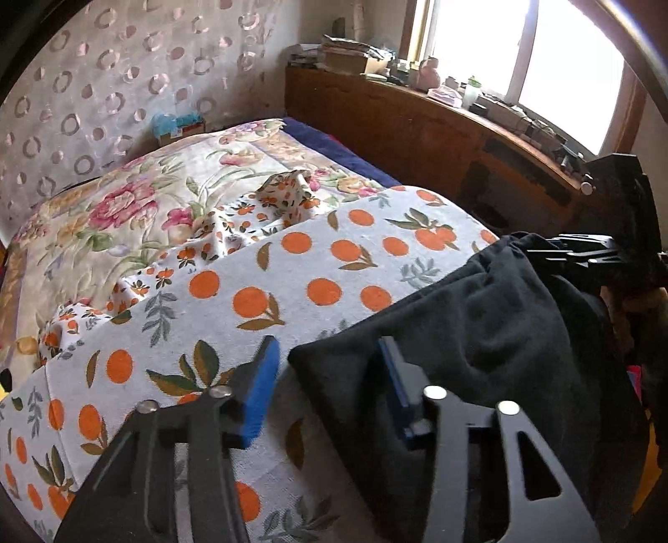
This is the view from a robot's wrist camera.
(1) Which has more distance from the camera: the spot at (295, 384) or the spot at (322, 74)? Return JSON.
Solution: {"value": "spot at (322, 74)"}
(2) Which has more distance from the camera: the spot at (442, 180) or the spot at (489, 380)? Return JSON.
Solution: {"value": "spot at (442, 180)"}
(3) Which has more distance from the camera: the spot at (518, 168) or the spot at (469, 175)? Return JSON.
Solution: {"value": "spot at (469, 175)"}
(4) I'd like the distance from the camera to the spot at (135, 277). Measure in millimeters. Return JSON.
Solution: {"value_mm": 417}
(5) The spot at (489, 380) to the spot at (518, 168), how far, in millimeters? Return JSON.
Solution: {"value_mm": 1090}
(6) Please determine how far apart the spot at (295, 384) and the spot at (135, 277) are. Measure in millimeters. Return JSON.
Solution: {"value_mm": 482}
